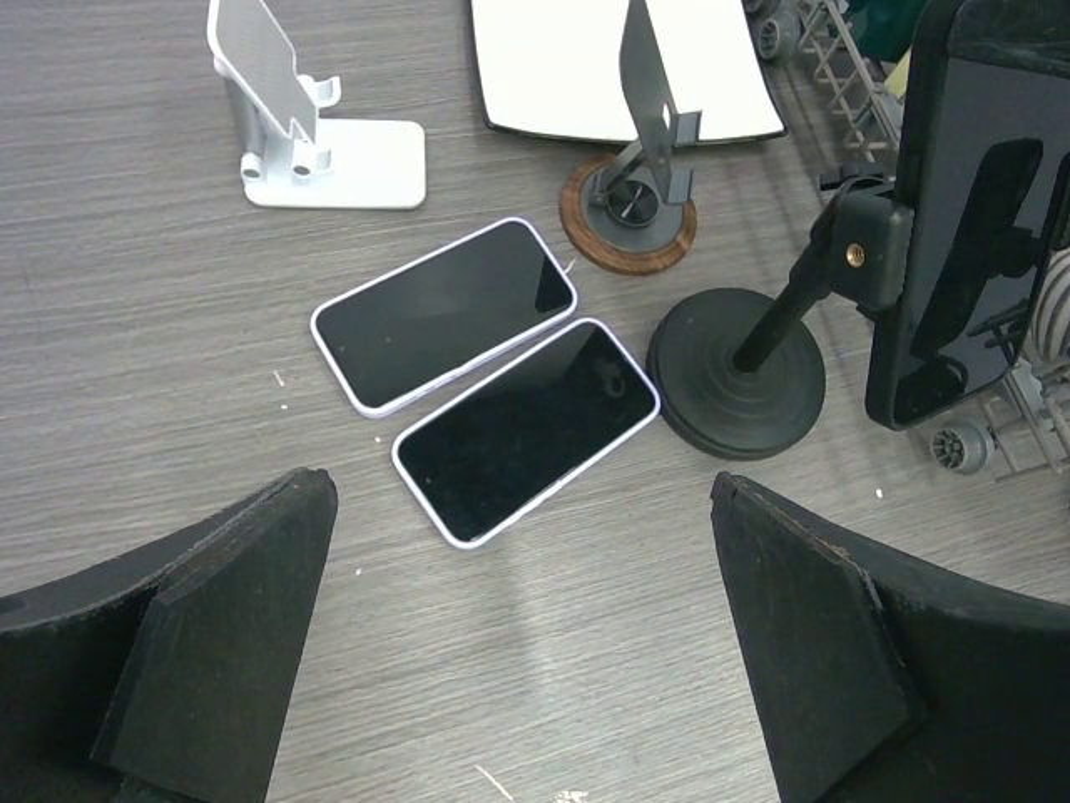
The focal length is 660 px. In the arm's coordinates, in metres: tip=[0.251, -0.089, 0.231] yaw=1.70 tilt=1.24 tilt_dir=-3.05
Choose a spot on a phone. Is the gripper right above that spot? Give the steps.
Phone: at (455, 308)
Spot straight below the gripper: (473, 581)
Gap right in the image ≈ -0.017 m
Gap up in the image ≈ 0.156 m
Image right, in the arm's axes = (cos(yaw), sin(yaw)) = (cos(1.70), sin(1.70)) = (-0.129, 0.992)
Image up, in the arm's axes = (-sin(yaw), cos(yaw)) = (-0.992, -0.129)
Move = gap right × image right + gap up × image up = -0.017 × (-0.129, 0.992) + 0.156 × (-0.992, -0.129) = (-0.153, -0.037) m
Goal = tip + move = (0.251, -0.089) + (-0.153, -0.037) = (0.098, -0.126) m
Distance to move = √((-0.153)² + (-0.037)²) = 0.157 m
Lined up (within 0.02 m)? 0.157 ≥ 0.02, so no
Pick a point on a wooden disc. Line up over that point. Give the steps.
Wooden disc: at (632, 263)
Spot straight below the gripper: (473, 581)
Gap right in the image ≈ 0.094 m
Gap up in the image ≈ 0.198 m
Image right, in the arm's axes = (cos(yaw), sin(yaw)) = (cos(1.70), sin(1.70)) = (-0.129, 0.992)
Image up, in the arm's axes = (-sin(yaw), cos(yaw)) = (-0.992, -0.129)
Move = gap right × image right + gap up × image up = 0.094 × (-0.129, 0.992) + 0.198 × (-0.992, -0.129) = (-0.209, 0.068) m
Goal = tip + move = (0.251, -0.089) + (-0.209, 0.068) = (0.042, -0.021) m
Distance to move = √((-0.209)² + 0.068²) = 0.220 m
Lined up before moving (within 0.02 m)? 0.220 ≥ 0.02, so no
